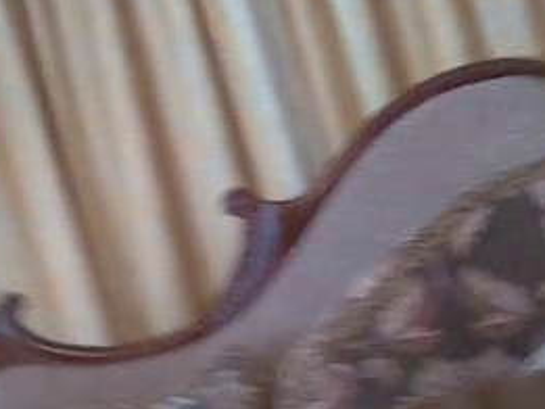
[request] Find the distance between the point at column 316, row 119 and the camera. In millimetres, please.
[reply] 2276 millimetres
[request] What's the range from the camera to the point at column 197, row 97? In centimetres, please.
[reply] 225.8 centimetres
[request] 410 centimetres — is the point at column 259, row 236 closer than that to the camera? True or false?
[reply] True
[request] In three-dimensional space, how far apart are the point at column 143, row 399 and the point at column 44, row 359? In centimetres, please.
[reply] 28.3 centimetres
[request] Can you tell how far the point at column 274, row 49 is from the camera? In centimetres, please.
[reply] 224.3 centimetres
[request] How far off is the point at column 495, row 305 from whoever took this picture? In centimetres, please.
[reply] 144.4 centimetres
